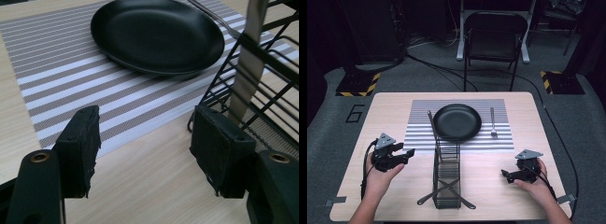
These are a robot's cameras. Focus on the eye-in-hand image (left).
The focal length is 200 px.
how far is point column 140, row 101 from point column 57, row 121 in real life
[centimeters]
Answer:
10.5
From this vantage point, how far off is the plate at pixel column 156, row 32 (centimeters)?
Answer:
34.6
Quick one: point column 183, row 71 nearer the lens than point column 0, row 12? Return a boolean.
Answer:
true
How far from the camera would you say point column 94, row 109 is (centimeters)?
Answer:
9.6
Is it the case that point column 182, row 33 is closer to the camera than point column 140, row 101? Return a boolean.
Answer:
false
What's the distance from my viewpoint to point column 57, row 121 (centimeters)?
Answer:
22.4
